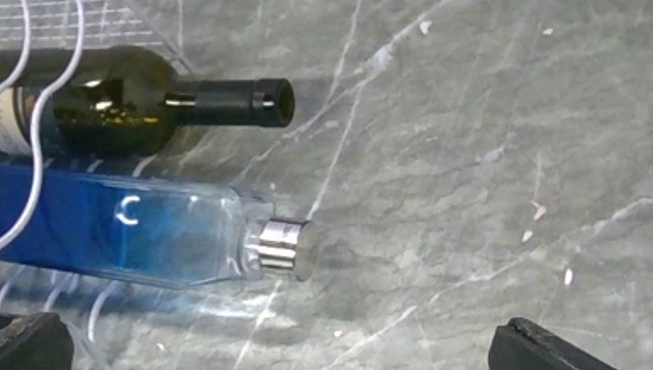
How far back from the point at [618, 311] is the point at [351, 263] along the optical axis? 5.9 cm
How far back from the point at [511, 272] is the point at [221, 65] along the optical axis? 13.1 cm
How far back from the point at [419, 350] is the point at [294, 65] along the optical axis? 10.9 cm
depth of the point at [487, 146] 43.3 cm
